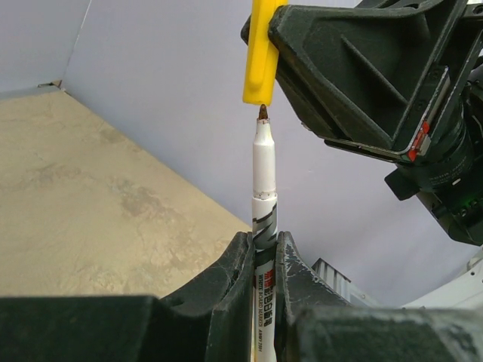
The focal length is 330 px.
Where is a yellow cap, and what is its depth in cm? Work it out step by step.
Location: (262, 59)
Edge pixels: (248, 49), (277, 53)
Size in the image = √((277 − 248)² + (53 − 49)²) = 29 px
Physical size ≈ 1.0 cm
Distance = focal length × physical size / size in the image = 330 × 1.0 / 29 = 11.4 cm
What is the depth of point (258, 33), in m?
0.11
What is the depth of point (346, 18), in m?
0.13
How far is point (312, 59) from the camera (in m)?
0.12
